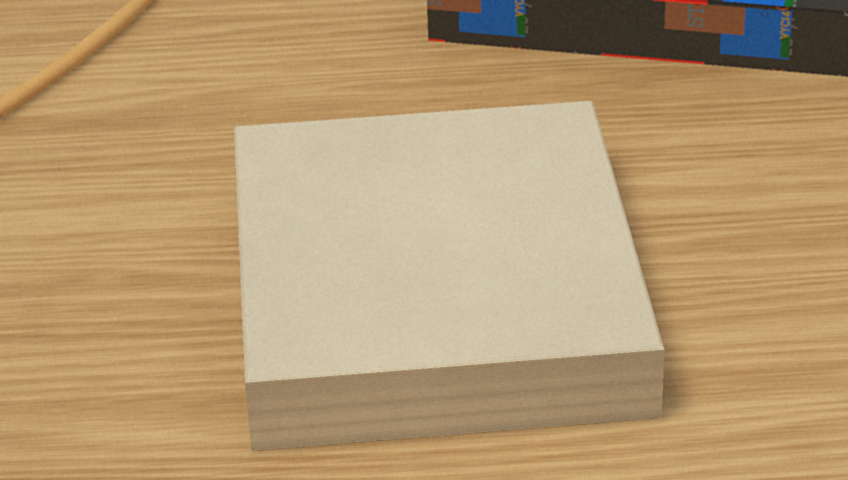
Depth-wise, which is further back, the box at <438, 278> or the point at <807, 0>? point at <807, 0>
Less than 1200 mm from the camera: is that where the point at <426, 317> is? Yes.
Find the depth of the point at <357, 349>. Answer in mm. 527
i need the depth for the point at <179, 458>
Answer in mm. 531
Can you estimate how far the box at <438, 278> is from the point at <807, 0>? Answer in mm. 169
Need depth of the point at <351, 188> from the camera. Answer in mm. 581
